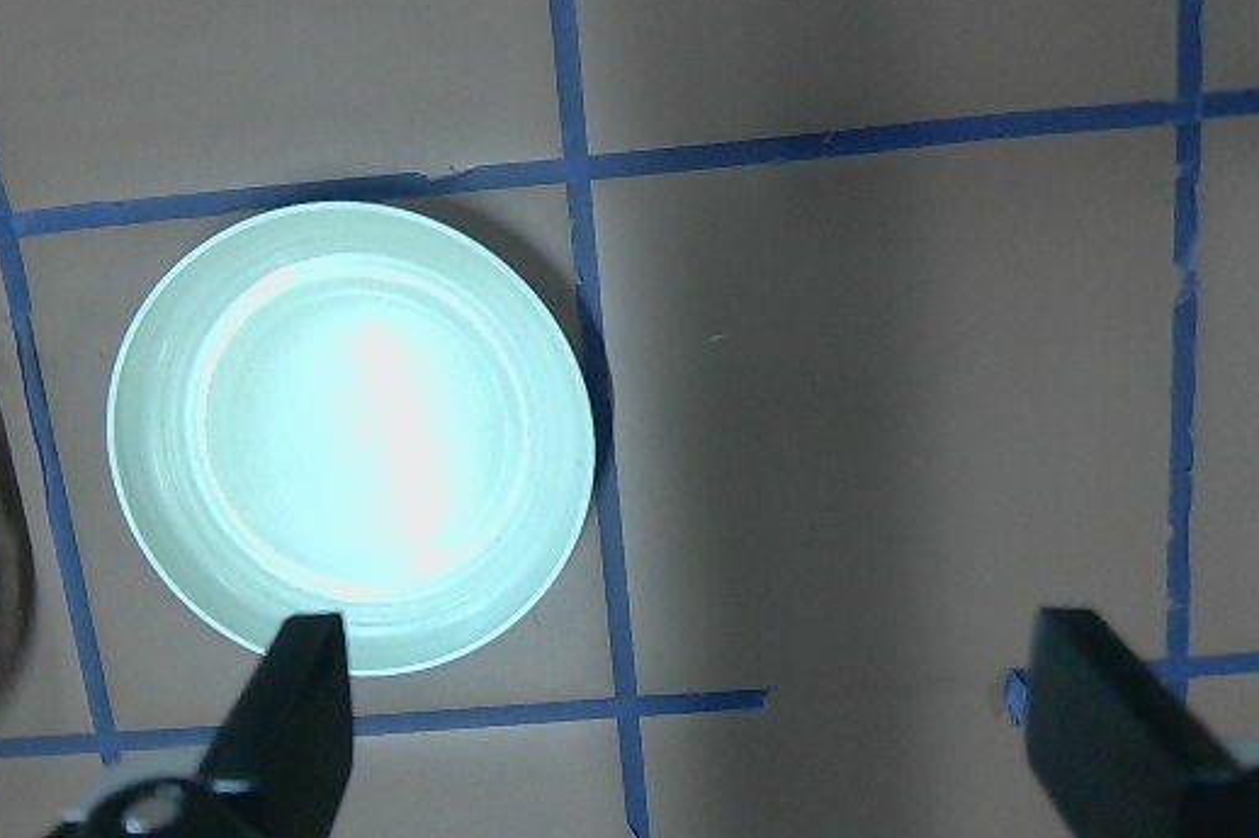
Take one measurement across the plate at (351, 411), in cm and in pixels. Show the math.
Real size ≈ 19.4 cm
Edges: (113, 380), (589, 490)
Size in the image = √((589 - 113)² + (490 - 380)²) = 489 px
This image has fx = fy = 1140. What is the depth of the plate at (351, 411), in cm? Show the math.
Distance = focal length × real size / size in the image = 1140 × 19.4 / 489 = 45.2 cm
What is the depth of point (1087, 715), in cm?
12.7
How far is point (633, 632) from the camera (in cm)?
49.4
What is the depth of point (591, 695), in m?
0.501
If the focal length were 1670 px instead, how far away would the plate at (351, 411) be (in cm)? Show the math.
Distance = focal length × real size / size in the image = 1670 × 19.4 / 489 = 66.3 cm
